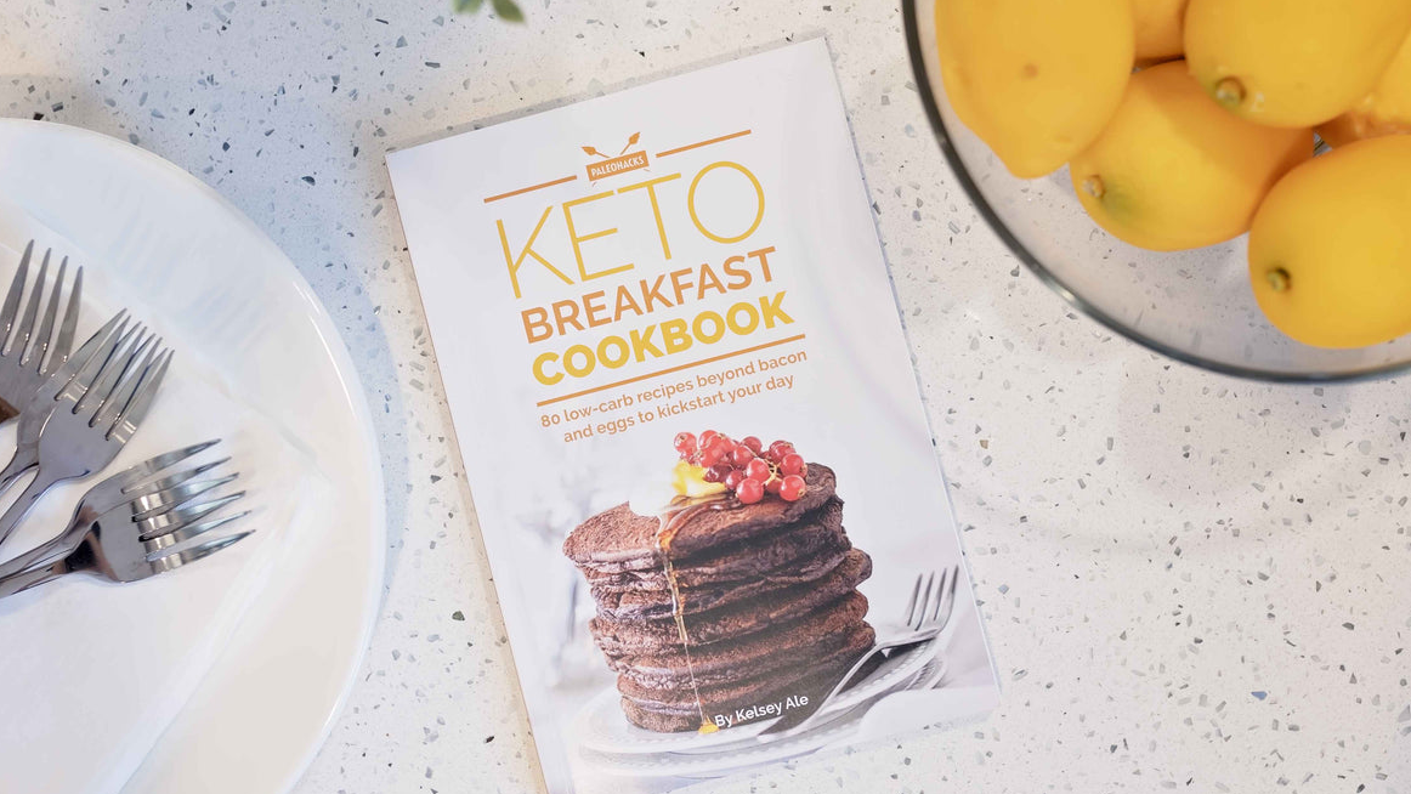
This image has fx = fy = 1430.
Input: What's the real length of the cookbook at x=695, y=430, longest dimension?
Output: 24.2 centimetres
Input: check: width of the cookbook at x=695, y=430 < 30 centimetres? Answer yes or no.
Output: yes
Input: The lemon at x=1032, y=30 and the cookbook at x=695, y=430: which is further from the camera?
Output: the cookbook
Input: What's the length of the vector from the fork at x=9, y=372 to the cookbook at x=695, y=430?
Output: 23.1 centimetres
